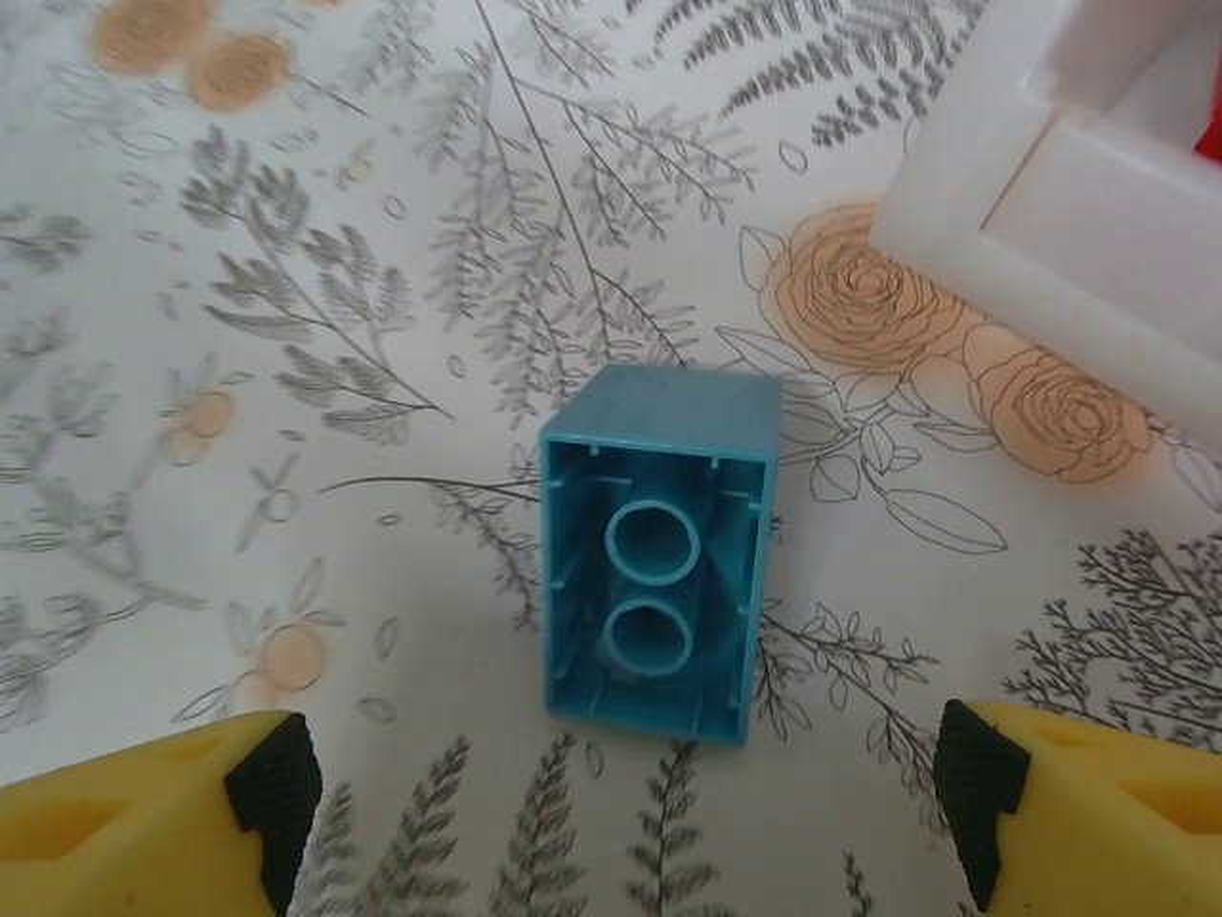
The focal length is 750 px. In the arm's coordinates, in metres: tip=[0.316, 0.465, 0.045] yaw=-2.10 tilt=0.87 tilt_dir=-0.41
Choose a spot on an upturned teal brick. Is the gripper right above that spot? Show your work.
Upturned teal brick: at (659, 579)
Going straight down, the gripper lands at: (650, 753)
Offset right in the picture ≈ 0.005 m
Offset up in the picture ≈ 0.021 m
Picture right, in the arm's axes = (cos(yaw), sin(yaw)) = (cos(-2.10), sin(-2.10)) = (-0.505, -0.863)
Picture up, in the arm's axes = (-sin(yaw), cos(yaw)) = (0.863, -0.505)
Move = offset right × picture right + offset up × picture up = 0.005 × (-0.505, -0.863) + 0.021 × (0.863, -0.505) = (0.016, -0.015) m
New position = tip + move = (0.316, 0.465) + (0.016, -0.015) = (0.332, 0.450) m
Length of the move = √(0.016² + (-0.015)²) = 0.022 m
Lined up (within 0.02 m)? 0.022 ≥ 0.02, so no
